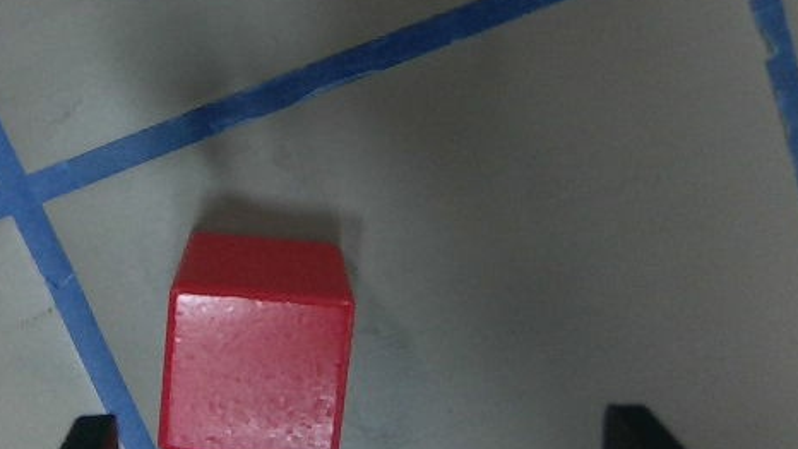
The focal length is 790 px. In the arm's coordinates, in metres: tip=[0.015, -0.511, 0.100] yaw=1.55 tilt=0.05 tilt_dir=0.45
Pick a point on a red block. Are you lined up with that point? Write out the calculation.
Red block: pixel (261, 314)
Going straight down, the gripper lands at: (338, 330)
Error right in the picture: about -0.020 m
Error up in the picture: about 0.005 m
Picture right, in the arm's axes = (cos(yaw), sin(yaw)) = (cos(1.55), sin(1.55)) = (0.021, 1.000)
Picture up, in the arm's axes = (-sin(yaw), cos(yaw)) = (-1.000, 0.021)
Move = error right * picture right + error up * picture up = -0.020 * (0.021, 1.000) + 0.005 * (-1.000, 0.021) = (-0.005, -0.020) m
Target = tip + move = (0.015, -0.511) + (-0.005, -0.020) = (0.010, -0.531) m
Length of the move = sqrt((-0.005)^2 + (-0.020)^2) = 0.021 m
Lined up (within 0.02 m)? 0.021 >= 0.02, so no
